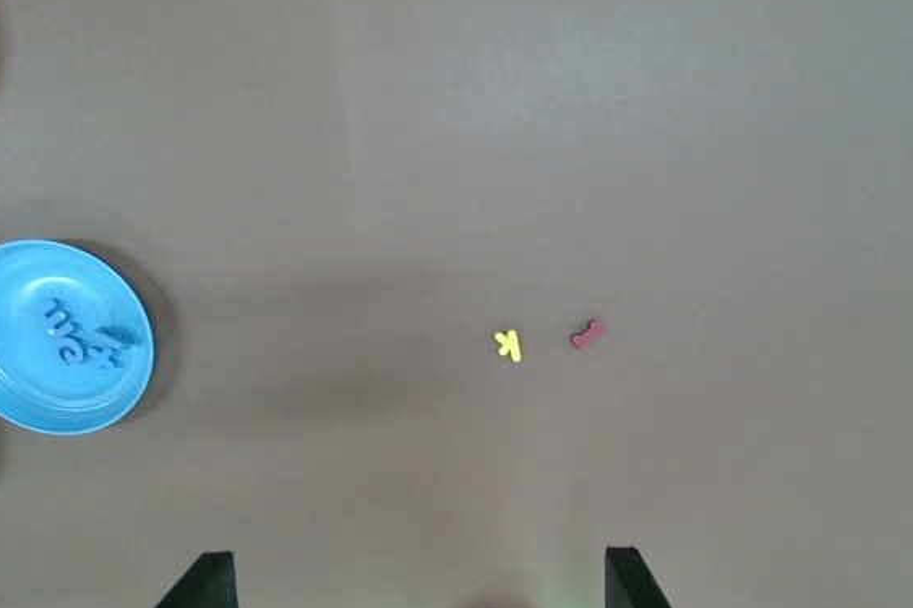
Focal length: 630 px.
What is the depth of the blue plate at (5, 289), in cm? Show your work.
True size ~ 19.8 cm
Opposite edges: (49, 240), (49, 433)
Apparent size = 433 - 240 = 193 px
Depth = focal length * true size / apparent size = 630 * 19.8 / 193 = 64.6 cm
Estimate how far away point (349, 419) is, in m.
0.666
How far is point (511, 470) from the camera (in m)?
0.686
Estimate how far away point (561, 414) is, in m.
0.670
